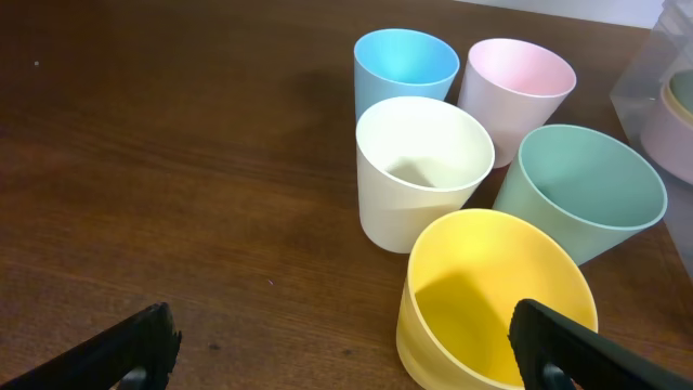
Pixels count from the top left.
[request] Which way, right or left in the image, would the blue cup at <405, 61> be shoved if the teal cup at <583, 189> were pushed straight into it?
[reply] Left
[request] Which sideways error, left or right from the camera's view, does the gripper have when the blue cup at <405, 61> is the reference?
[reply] Left
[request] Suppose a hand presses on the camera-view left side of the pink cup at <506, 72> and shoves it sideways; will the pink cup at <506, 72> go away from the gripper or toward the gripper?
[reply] Away from the gripper
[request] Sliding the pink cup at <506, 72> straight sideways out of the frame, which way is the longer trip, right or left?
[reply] Left
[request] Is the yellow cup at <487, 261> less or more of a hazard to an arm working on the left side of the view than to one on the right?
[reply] Less
